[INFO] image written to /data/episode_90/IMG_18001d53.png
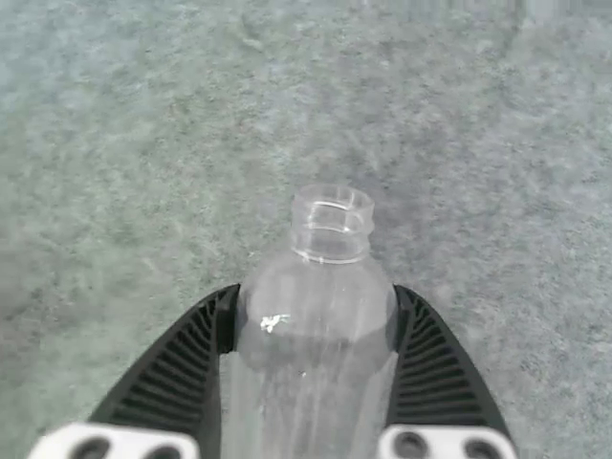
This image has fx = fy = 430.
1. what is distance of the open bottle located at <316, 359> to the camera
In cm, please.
12.7 centimeters
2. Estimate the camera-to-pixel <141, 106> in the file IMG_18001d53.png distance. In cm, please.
24.0 centimeters
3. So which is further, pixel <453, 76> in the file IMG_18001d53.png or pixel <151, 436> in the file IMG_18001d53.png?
pixel <453, 76> in the file IMG_18001d53.png
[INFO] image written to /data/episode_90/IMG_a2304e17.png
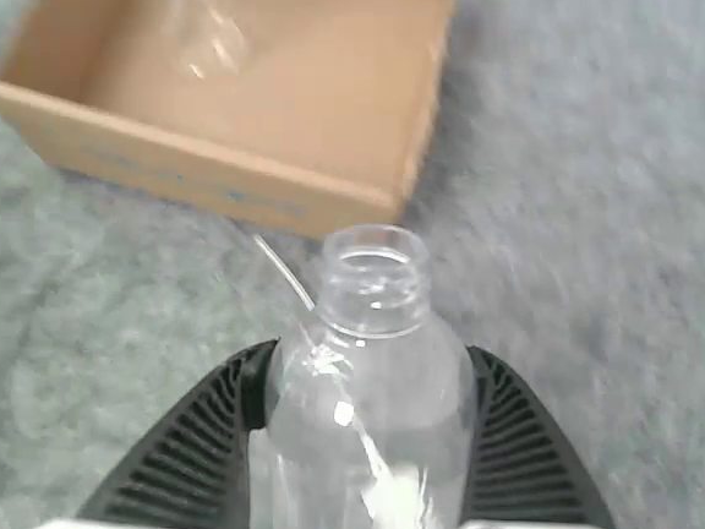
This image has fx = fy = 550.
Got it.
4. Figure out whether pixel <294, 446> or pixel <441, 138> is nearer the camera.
pixel <294, 446>
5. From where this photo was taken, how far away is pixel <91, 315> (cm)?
24.2 centimeters
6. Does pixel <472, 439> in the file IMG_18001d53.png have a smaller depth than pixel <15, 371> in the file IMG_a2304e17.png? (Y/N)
Y
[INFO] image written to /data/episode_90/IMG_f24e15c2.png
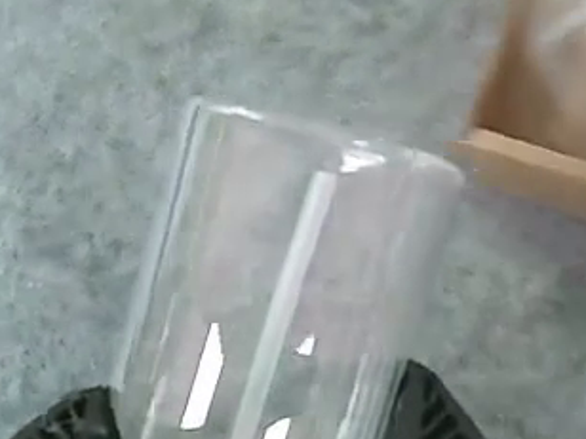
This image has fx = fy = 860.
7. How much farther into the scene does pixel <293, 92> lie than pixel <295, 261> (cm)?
16.3 centimeters
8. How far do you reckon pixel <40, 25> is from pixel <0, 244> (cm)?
8.2 centimeters
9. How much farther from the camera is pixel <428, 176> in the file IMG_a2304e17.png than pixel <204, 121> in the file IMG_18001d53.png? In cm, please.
4.1 centimeters
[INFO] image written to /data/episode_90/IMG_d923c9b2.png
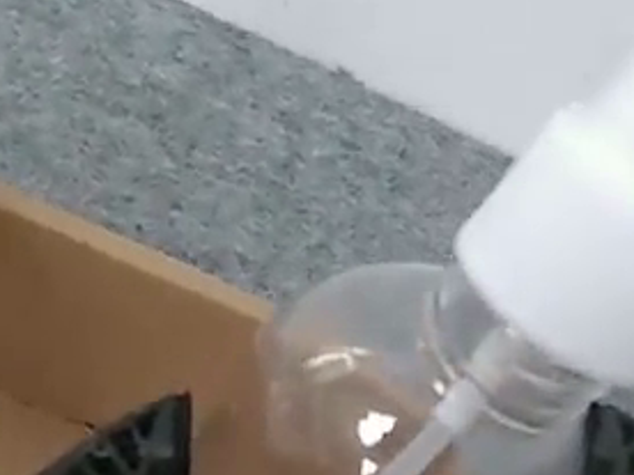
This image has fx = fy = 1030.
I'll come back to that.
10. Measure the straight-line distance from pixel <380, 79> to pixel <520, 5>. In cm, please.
4.8 centimeters
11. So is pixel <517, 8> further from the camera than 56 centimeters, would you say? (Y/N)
N
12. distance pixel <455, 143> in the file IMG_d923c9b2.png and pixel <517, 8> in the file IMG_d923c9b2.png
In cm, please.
4.4 centimeters
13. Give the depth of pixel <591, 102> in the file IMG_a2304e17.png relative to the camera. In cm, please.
29.9 centimeters
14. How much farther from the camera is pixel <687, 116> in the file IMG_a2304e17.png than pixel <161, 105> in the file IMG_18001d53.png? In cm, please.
5.8 centimeters
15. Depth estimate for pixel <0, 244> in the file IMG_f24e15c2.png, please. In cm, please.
30.7 centimeters
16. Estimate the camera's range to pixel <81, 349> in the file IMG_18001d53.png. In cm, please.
21.4 centimeters
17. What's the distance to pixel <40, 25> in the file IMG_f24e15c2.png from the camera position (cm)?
31.8 centimeters
